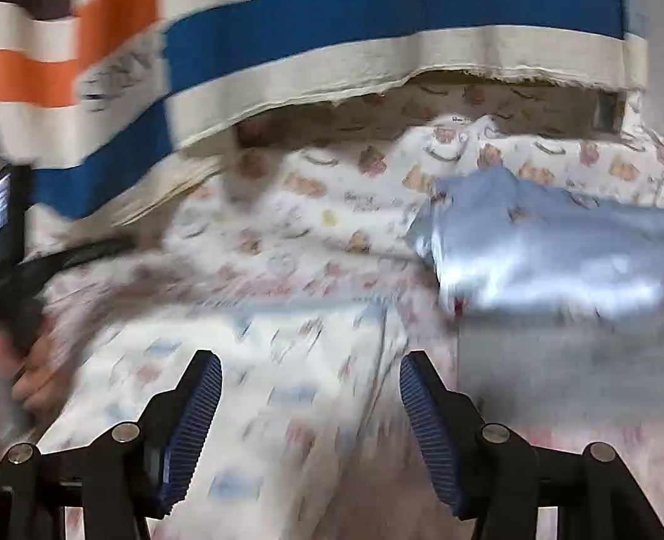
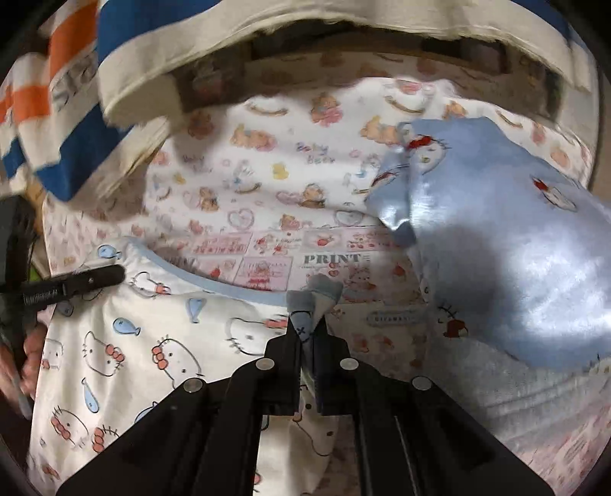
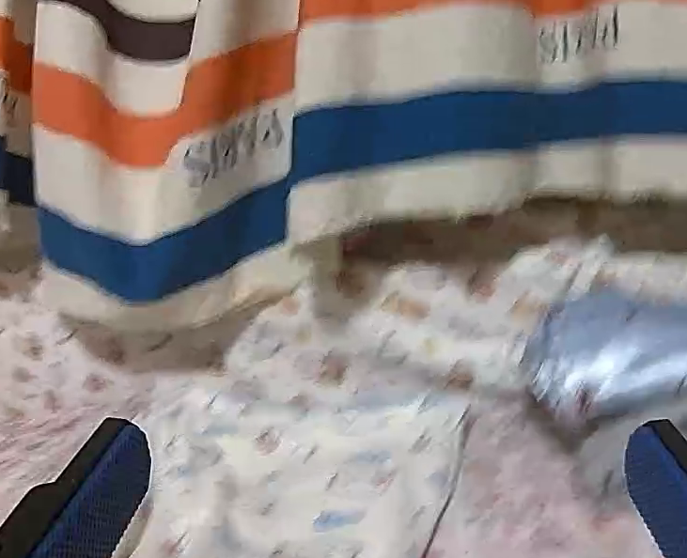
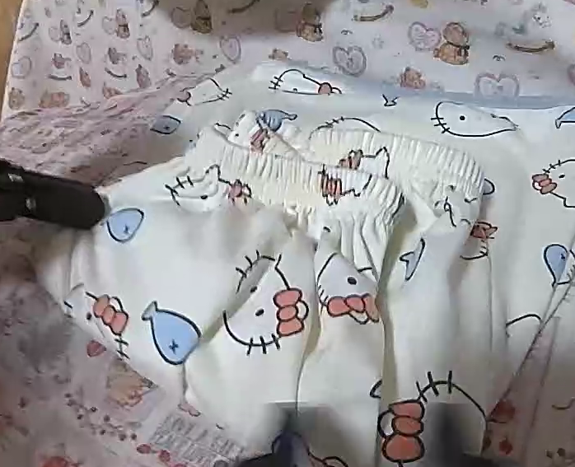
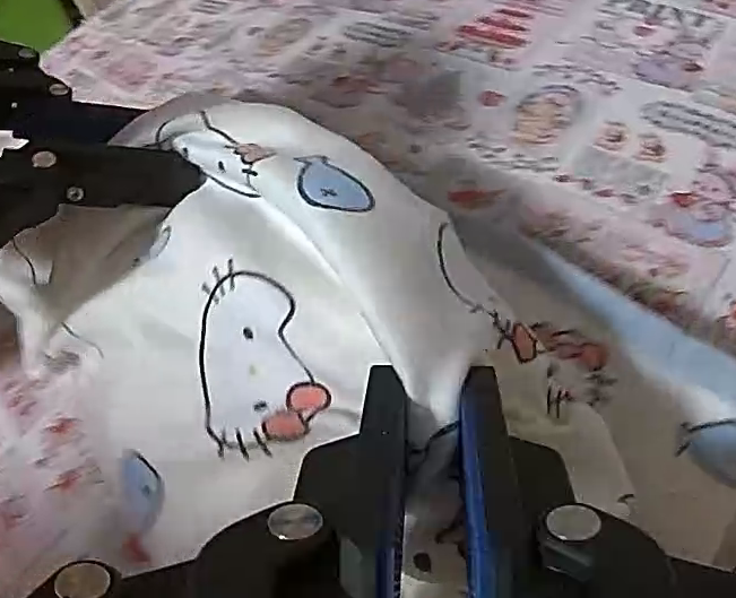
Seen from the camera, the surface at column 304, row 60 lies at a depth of 13.4 inches.
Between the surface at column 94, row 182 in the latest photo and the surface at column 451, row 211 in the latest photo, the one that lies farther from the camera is the surface at column 451, row 211 in the latest photo.
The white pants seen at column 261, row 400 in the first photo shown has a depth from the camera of 10.5 inches.
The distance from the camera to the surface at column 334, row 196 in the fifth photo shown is 6.3 inches.
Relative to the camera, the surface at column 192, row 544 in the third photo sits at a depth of 12.1 inches.
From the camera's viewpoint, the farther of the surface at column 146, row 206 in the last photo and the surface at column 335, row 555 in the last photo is the surface at column 146, row 206 in the last photo.
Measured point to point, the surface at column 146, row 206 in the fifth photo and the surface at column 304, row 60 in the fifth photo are 6.9 inches apart.
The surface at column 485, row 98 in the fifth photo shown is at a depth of 10.9 inches.
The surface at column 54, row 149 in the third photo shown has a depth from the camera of 20.3 inches.
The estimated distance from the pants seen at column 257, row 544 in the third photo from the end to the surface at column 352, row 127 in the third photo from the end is 13.4 inches.
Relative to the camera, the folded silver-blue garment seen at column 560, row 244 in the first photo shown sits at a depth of 8.3 inches.
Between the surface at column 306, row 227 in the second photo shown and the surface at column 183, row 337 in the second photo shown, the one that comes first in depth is the surface at column 183, row 337 in the second photo shown.
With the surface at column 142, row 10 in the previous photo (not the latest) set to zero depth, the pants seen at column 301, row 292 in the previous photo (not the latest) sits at -13.0 inches.
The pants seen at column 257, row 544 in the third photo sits 12.3 inches from the camera.
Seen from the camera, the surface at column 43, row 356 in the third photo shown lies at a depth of 25.6 inches.
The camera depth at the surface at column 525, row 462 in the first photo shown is 2.6 inches.
